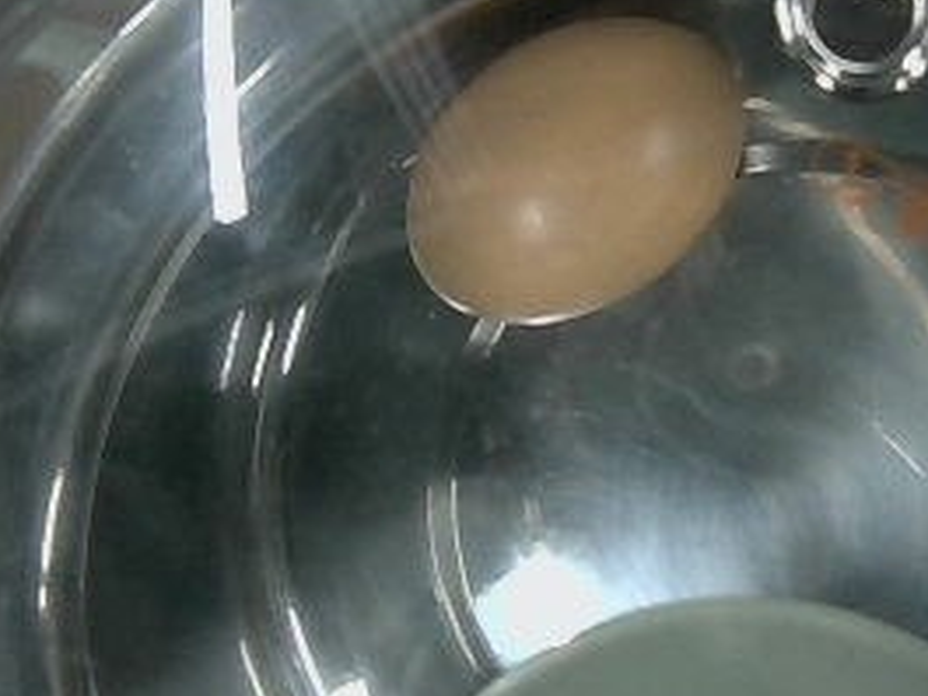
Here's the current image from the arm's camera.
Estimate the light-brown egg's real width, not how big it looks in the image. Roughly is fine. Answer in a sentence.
It measures about 5 centimeters.

